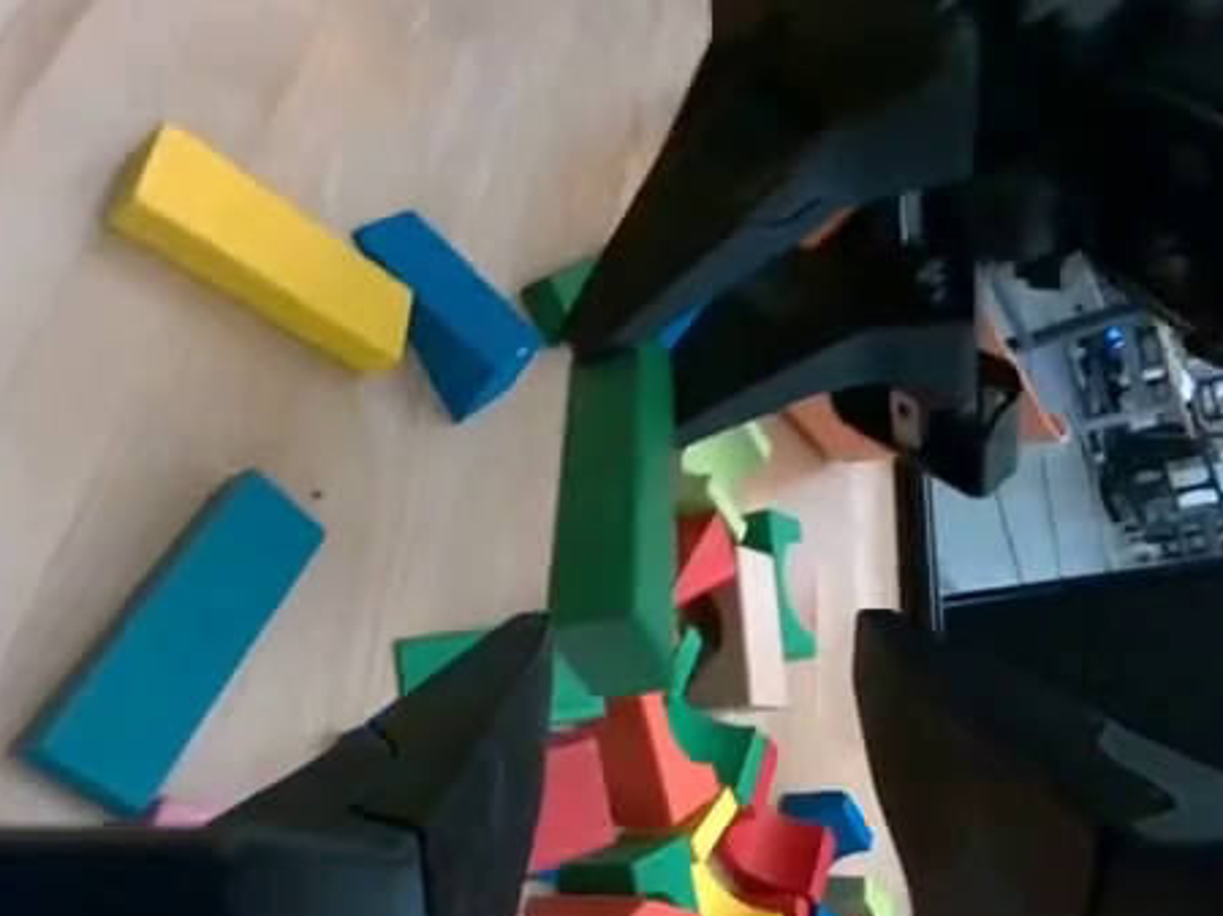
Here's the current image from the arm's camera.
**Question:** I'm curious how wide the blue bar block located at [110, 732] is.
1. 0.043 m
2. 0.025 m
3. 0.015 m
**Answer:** 2. 0.025 m

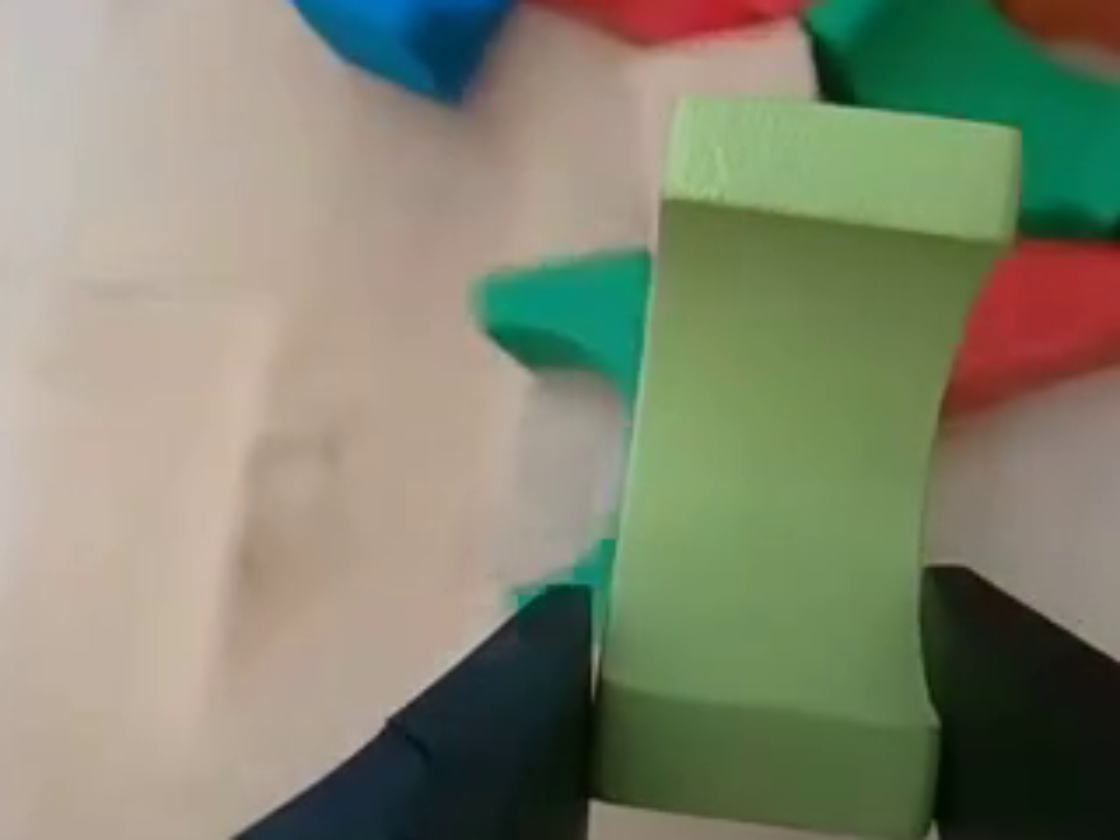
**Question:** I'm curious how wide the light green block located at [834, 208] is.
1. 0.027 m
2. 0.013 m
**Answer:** 1. 0.027 m

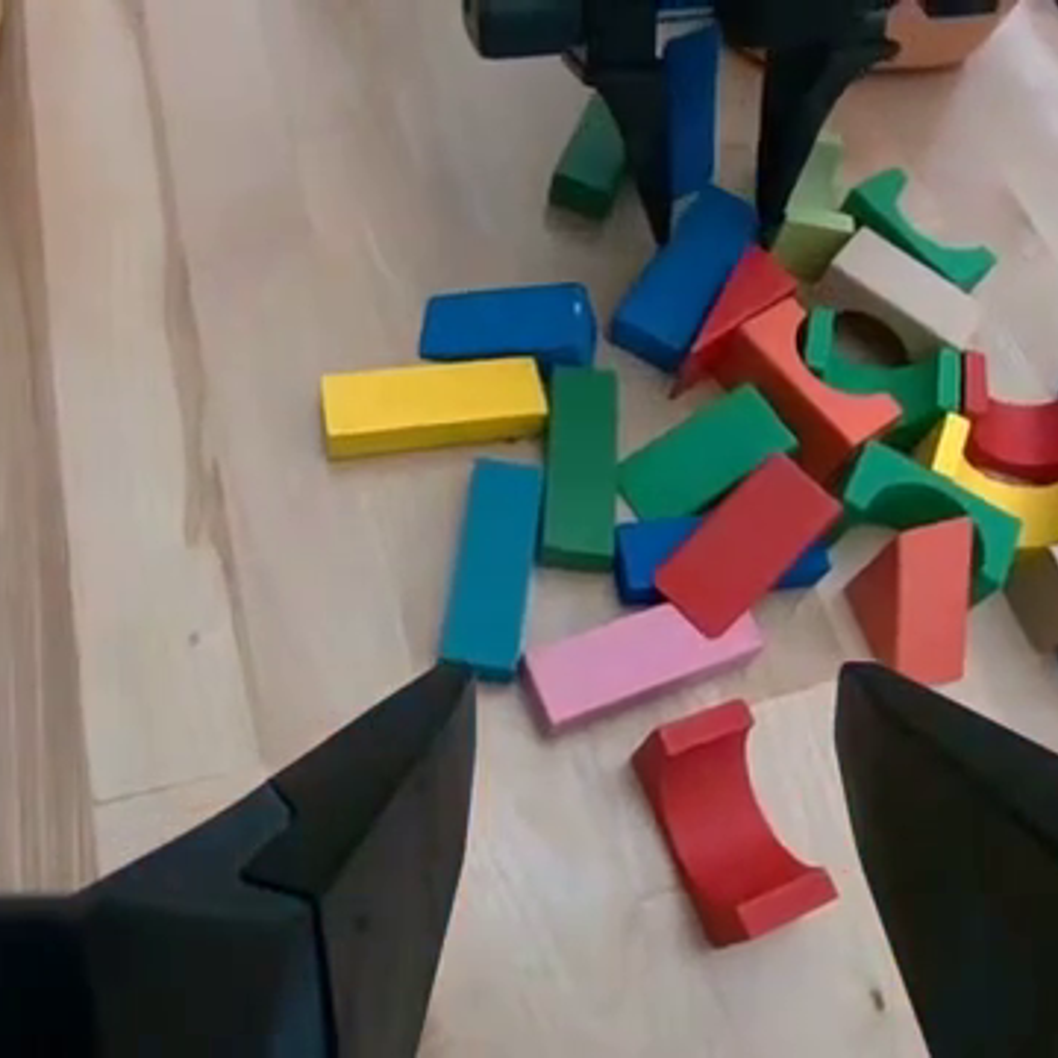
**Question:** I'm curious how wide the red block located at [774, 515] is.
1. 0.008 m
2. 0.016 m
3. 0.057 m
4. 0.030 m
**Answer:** 4. 0.030 m

